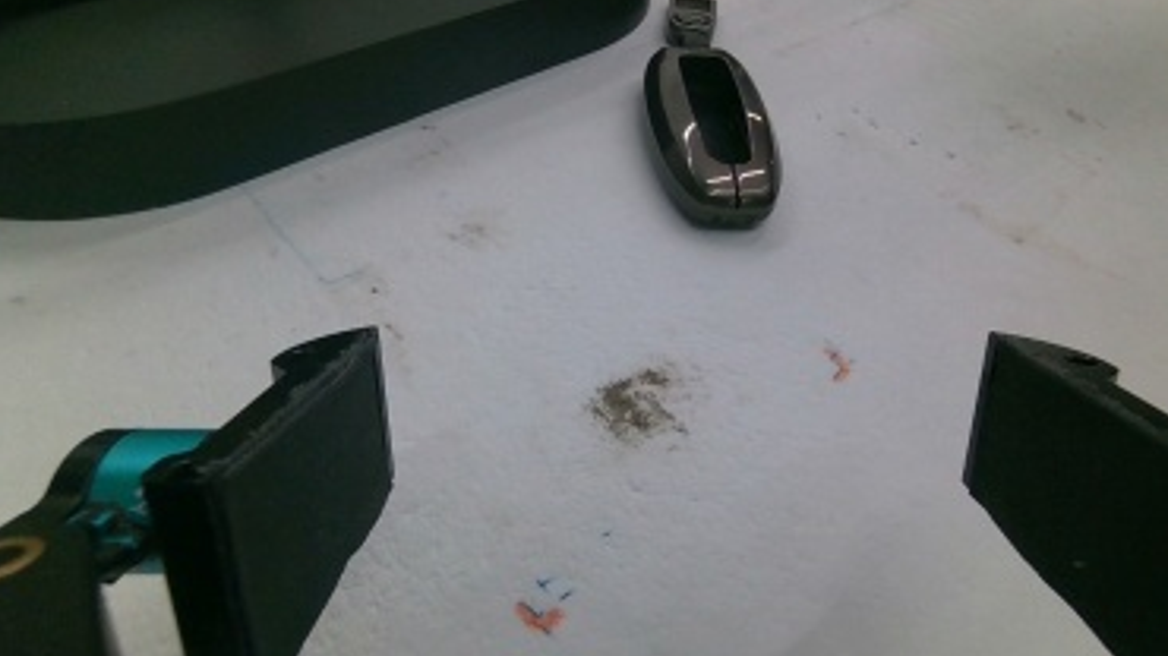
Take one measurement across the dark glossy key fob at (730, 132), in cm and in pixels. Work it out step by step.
True size: about 3.9 cm
Edges: (657, 145), (772, 126)
Size in the image = sqrt((772 - 657)^2 + (145 - 126)^2) = 117 px
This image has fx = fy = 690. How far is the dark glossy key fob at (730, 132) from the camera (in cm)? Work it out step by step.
Depth = focal length * true size / size in the image = 690 * 3.9 / 117 = 23.0 cm
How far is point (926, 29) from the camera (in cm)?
32.4
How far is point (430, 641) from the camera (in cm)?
12.9
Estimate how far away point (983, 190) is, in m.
0.240
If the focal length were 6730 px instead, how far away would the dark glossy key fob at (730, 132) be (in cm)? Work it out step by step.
Depth = focal length * true size / size in the image = 6730 * 3.9 / 117 = 224.3 cm
